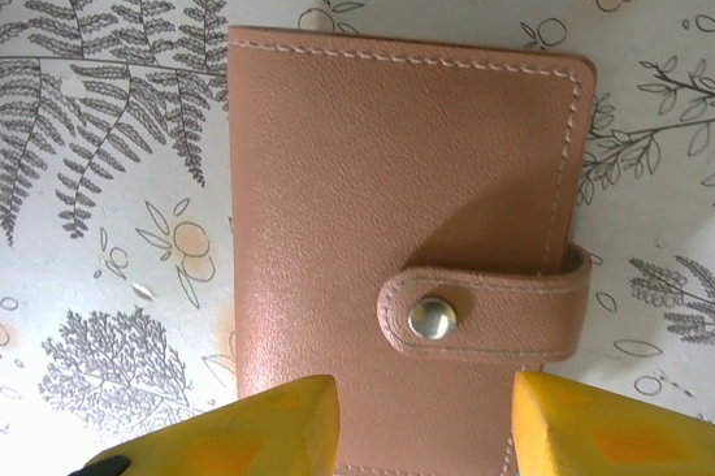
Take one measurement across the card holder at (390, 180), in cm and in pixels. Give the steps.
Real span ~ 7.6 cm
Edges: (235, 253), (591, 262)
Span in the image = sqrt((591 - 235)**2 + (262 - 253)**2) = 356 px
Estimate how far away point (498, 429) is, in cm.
11.8
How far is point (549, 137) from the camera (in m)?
0.10
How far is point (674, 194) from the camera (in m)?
0.11
